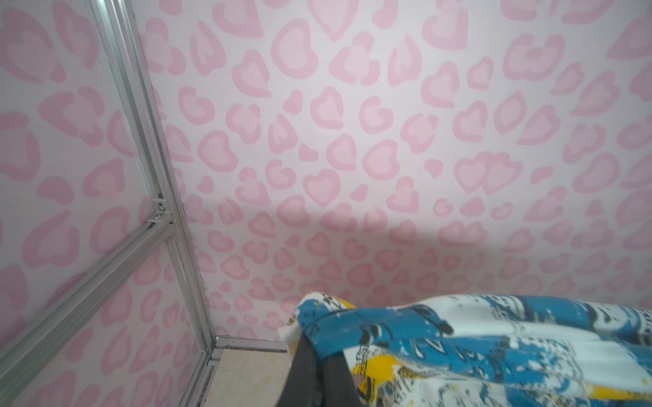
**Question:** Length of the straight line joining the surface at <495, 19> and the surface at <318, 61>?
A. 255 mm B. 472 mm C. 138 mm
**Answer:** A. 255 mm

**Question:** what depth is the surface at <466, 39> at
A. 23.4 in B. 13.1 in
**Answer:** B. 13.1 in

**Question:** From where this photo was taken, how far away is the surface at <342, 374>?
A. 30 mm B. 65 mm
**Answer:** B. 65 mm

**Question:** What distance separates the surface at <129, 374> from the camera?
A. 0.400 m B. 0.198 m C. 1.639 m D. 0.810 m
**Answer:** A. 0.400 m

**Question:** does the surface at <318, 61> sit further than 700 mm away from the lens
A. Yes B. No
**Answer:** B. No

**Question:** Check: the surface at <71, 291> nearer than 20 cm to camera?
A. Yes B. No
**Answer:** B. No

